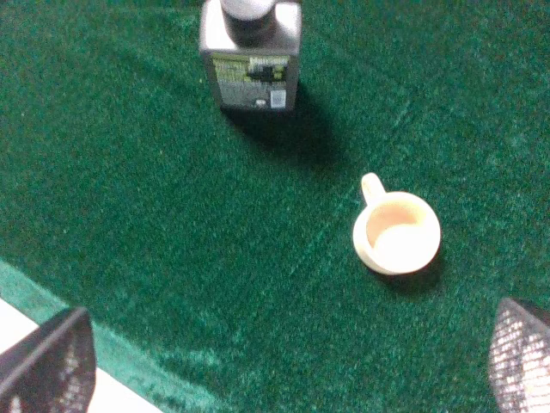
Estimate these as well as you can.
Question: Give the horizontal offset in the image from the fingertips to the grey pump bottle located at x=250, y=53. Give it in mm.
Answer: 18 to the left

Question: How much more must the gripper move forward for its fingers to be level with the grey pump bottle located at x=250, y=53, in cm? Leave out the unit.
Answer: 23.4

